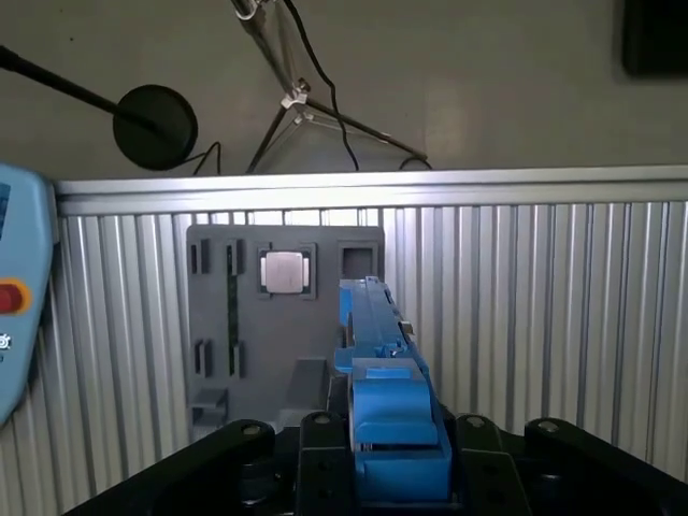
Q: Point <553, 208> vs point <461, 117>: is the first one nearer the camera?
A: yes
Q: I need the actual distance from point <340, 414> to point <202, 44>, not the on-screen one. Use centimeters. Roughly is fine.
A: 134 centimetres
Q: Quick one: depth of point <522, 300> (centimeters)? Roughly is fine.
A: 45 centimetres
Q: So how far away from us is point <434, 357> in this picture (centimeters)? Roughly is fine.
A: 46 centimetres
